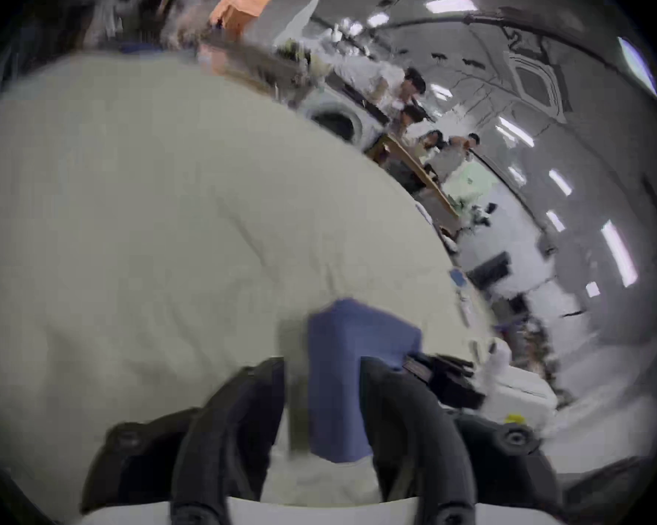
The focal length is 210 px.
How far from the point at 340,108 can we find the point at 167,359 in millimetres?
1499

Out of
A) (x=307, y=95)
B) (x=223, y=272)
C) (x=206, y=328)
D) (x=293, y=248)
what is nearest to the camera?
(x=206, y=328)

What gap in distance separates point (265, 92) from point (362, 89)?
2.652 ft

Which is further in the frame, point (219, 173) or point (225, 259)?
point (219, 173)

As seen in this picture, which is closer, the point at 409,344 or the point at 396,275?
the point at 409,344

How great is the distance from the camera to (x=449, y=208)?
208.4cm

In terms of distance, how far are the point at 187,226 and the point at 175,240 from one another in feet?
0.067

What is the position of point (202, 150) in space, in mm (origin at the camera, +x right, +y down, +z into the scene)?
(-172, -157, 233)

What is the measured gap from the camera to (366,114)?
1187mm

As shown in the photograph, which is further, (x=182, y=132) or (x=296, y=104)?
(x=296, y=104)

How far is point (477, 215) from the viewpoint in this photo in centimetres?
332.5

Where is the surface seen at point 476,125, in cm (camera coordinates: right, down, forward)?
(472.6, -434.2, 468.8)

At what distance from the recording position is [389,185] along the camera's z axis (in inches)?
37.49

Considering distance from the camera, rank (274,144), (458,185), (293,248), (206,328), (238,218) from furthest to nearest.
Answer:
(458,185) → (274,144) → (293,248) → (238,218) → (206,328)

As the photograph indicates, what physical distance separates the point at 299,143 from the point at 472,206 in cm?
444.5

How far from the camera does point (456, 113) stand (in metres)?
4.759

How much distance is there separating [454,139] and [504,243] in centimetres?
313.5

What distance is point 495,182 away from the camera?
3715mm

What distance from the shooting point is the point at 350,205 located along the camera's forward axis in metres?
0.448

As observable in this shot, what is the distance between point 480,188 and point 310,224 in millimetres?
5439

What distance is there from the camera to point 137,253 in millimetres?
122

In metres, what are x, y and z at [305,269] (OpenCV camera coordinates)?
(-0.027, 0.009, 0.244)

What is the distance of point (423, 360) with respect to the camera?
0.249 metres
